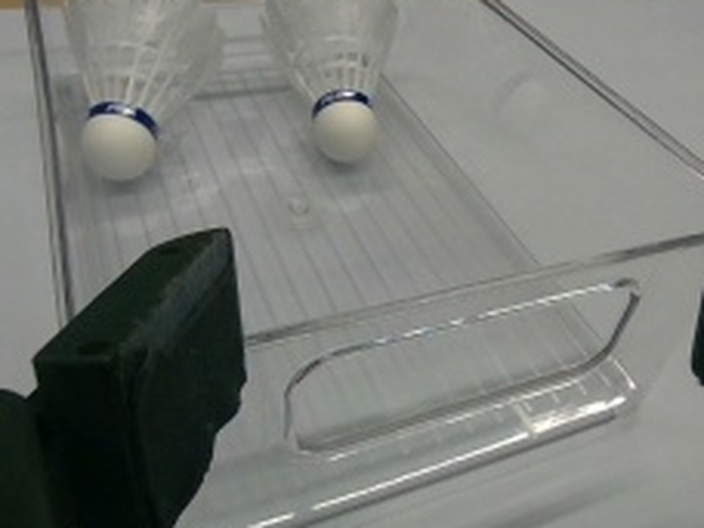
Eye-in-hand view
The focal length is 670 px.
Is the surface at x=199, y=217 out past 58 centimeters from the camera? no
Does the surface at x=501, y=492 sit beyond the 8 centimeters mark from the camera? yes
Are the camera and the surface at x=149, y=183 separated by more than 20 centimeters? yes
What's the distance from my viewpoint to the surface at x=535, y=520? approx. 17.5 centimeters
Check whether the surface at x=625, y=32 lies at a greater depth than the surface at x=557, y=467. yes
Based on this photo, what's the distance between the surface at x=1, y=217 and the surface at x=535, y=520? approx. 21.1 centimeters
